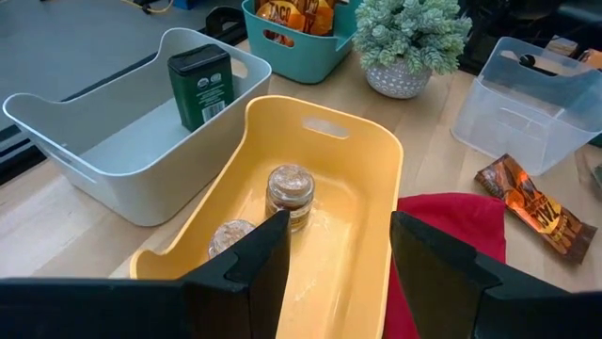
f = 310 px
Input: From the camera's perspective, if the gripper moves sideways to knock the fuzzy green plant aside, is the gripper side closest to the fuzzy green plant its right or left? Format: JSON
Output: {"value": "right"}
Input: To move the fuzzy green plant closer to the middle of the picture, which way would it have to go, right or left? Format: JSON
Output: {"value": "left"}
